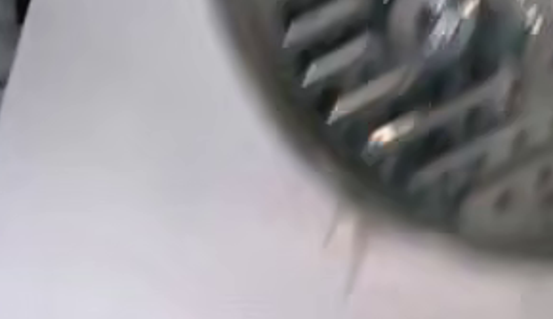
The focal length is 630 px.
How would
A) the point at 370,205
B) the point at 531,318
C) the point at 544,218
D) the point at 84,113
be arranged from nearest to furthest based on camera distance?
1. the point at 370,205
2. the point at 544,218
3. the point at 531,318
4. the point at 84,113

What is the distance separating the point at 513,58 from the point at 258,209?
0.221 metres

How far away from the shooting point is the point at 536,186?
319mm

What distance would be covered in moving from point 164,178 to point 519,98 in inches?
10.45

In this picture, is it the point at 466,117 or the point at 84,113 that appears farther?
the point at 84,113

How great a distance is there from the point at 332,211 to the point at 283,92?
16.4 centimetres

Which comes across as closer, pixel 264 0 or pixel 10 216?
pixel 264 0

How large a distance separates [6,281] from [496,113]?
0.368 m

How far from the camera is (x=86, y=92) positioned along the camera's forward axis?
1.615ft

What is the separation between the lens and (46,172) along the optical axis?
48.8 centimetres

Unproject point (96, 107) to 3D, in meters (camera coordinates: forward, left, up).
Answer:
(0.491, 0.131, 0.036)

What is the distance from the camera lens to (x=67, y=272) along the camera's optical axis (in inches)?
18.84

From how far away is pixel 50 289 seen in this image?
18.82 inches

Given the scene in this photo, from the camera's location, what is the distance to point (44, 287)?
0.479 meters

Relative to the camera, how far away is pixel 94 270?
18.79 inches

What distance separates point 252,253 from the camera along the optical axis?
47.0 cm

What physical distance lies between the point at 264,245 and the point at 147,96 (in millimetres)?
140

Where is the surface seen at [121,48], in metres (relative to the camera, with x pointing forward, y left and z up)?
(0.494, 0.113, 0.080)

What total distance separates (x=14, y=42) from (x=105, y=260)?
0.663 metres

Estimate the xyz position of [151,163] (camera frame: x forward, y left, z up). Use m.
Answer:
(0.483, 0.091, -0.004)

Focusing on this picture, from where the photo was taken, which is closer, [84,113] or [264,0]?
[264,0]

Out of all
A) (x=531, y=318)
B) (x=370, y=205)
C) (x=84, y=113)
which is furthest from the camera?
(x=84, y=113)

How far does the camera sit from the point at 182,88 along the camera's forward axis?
1.599 ft
